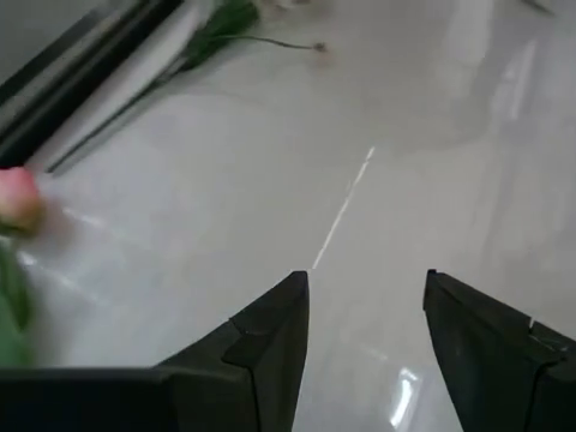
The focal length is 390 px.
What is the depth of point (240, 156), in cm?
30.9
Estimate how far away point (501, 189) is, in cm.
31.5
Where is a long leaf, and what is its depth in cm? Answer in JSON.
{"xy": [12, 277], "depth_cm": 24.9}
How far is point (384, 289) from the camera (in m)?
0.27
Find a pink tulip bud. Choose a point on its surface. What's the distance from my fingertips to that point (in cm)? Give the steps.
Where the fingertips would meet: pixel (370, 287), depth ≈ 11.0 cm
Pink tulip bud: pixel (7, 204), depth ≈ 24.4 cm
Forward = object depth - fingertip depth = 24.4 - 11.0 = 13.4 cm
Right of the fingertips ≈ -21.7 cm
Down from the fingertips ≈ -2.9 cm
Straight-line distance = sqrt(forward^2 + right^2 + down^2) = sqrt(13.4^2 + (-21.7)^2 + (-2.9)^2) = 25.7 cm
